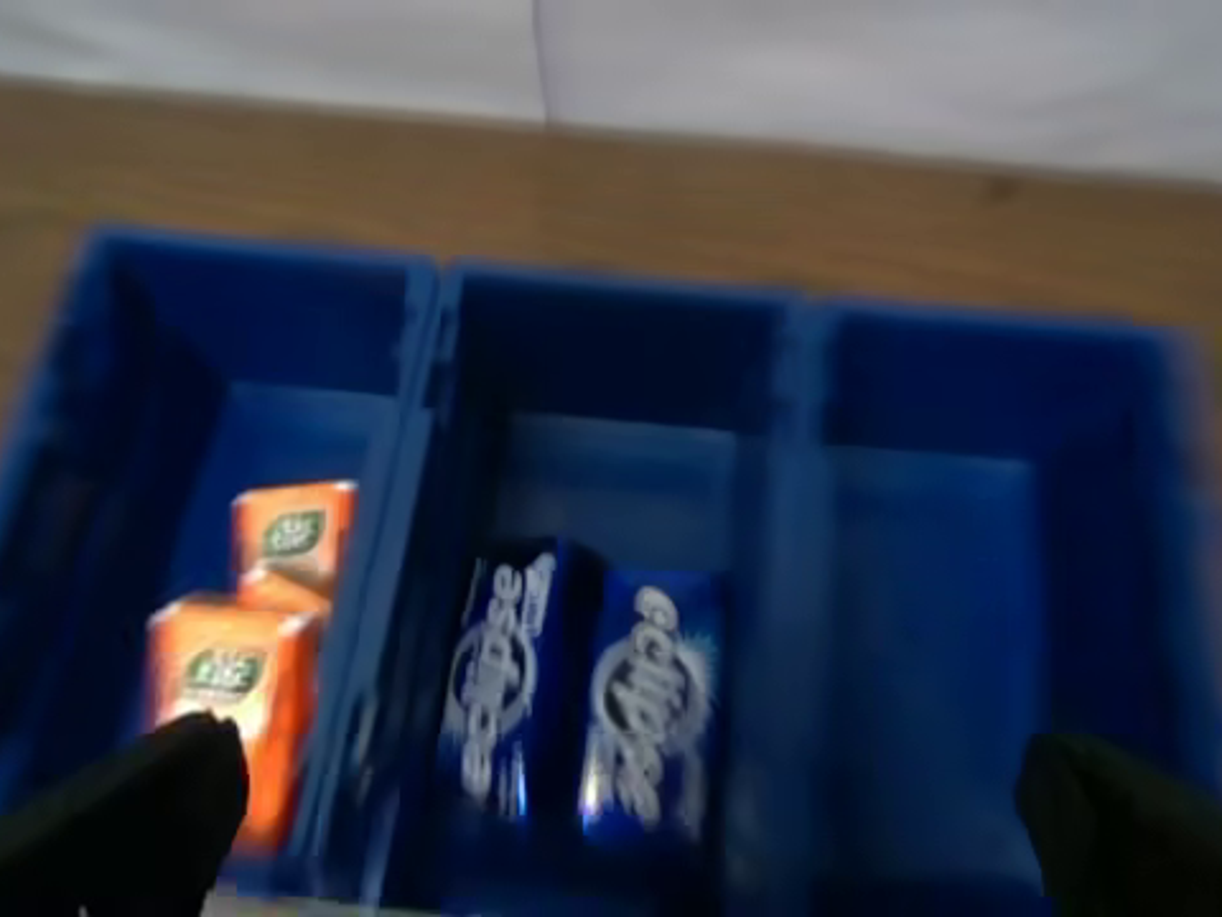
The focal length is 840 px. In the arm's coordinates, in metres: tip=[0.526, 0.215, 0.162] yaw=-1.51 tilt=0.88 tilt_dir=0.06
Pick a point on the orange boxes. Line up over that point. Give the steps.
Orange boxes: pixel (238, 668)
Where the gripper would land: (641, 768)
Error right in the picture ~ -0.106 m
Error up in the picture ~ 0.020 m
Picture right, in the arm's axes = (cos(yaw), sin(yaw)) = (cos(-1.51), sin(-1.51)) = (0.061, -0.998)
Picture up, in the arm's axes = (-sin(yaw), cos(yaw)) = (0.998, 0.061)
Move = error right * picture right + error up * picture up = -0.106 * (0.061, -0.998) + 0.020 * (0.998, 0.061) = (0.013, 0.107) m
Target = tip + move = (0.526, 0.215) + (0.013, 0.107) = (0.539, 0.322) m
Distance to move = sqrt(0.013**2 + 0.107**2) = 0.108 m
Already lined up (within 0.02 m)? 0.108 >= 0.02, so no
